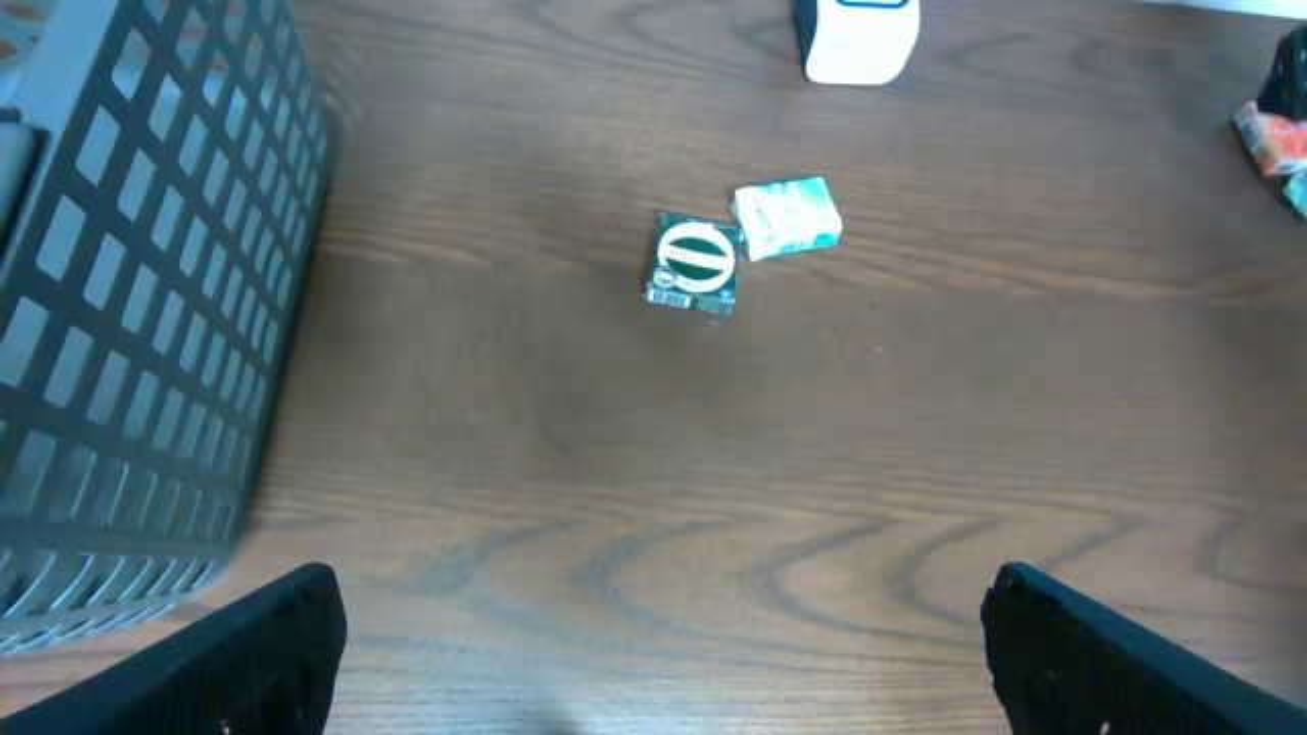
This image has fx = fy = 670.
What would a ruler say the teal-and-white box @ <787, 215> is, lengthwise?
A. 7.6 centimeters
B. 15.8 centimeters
A
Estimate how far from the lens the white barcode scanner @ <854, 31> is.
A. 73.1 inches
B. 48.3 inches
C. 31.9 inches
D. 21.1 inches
D
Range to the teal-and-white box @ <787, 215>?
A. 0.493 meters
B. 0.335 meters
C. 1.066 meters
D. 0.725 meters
A
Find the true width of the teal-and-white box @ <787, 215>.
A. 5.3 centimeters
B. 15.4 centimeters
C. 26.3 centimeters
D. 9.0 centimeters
A
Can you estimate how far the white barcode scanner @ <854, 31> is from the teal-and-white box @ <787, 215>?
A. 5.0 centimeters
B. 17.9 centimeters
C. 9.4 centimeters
B
